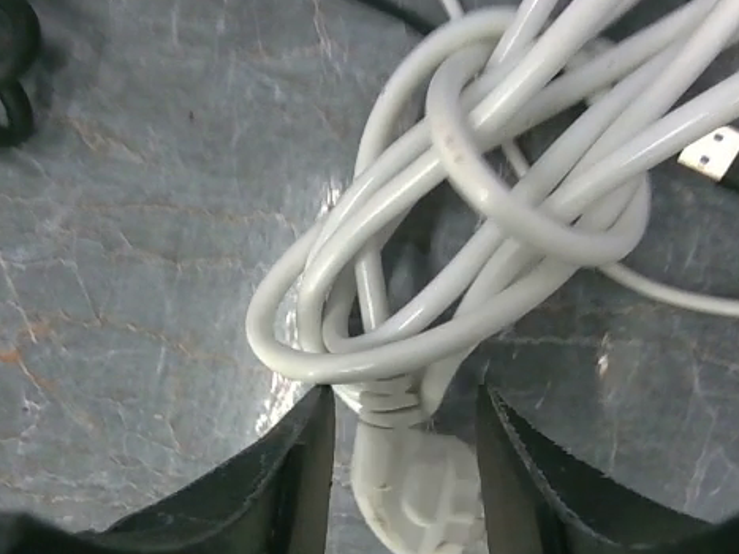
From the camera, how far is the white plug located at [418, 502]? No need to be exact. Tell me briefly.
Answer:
Maybe 15 cm.
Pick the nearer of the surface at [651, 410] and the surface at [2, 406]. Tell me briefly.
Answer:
Pretty sure it's the surface at [651, 410].
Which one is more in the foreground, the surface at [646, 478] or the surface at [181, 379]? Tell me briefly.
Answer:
The surface at [646, 478], it seems.
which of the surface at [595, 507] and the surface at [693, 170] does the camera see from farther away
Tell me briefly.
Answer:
Probably the surface at [693, 170].
